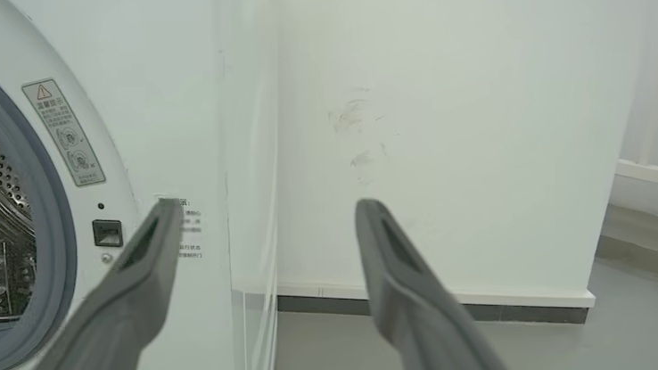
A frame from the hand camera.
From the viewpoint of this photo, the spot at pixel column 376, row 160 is 94 cm away.
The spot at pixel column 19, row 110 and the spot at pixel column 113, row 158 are 8 cm apart.
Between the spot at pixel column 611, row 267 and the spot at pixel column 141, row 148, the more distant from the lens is the spot at pixel column 611, row 267.
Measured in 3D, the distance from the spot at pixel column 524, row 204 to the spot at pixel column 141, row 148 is 86 cm.
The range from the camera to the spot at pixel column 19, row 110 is 29 cm.
